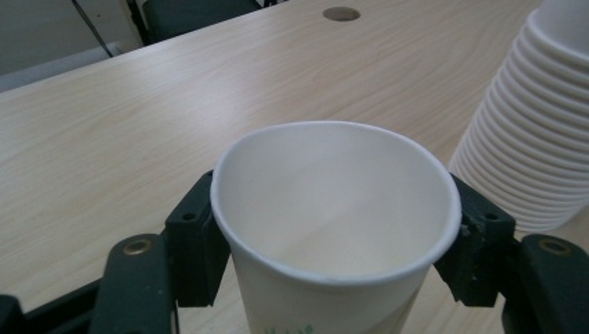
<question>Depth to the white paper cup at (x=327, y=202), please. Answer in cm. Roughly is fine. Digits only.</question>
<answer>10</answer>
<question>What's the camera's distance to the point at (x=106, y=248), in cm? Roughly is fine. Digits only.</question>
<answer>17</answer>
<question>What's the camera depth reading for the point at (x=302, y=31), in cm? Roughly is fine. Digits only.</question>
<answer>36</answer>
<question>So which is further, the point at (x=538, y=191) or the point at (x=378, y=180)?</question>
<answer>point at (x=538, y=191)</answer>
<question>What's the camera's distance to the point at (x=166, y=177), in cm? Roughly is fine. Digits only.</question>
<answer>21</answer>
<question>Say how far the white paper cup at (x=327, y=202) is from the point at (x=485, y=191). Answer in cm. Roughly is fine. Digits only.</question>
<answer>12</answer>
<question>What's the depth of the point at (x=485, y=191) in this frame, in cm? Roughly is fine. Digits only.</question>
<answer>17</answer>
